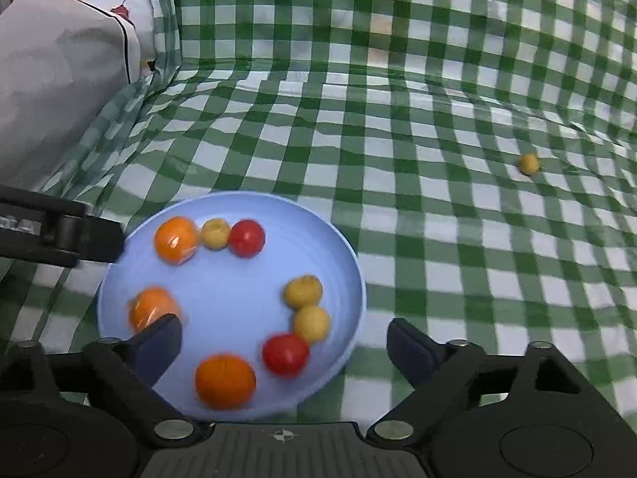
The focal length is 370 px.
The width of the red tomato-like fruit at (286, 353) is 30 mm.
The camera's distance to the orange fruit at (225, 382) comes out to 209 mm.
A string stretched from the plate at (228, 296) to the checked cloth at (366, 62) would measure 441 mm.
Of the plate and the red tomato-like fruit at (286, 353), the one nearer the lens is the red tomato-like fruit.
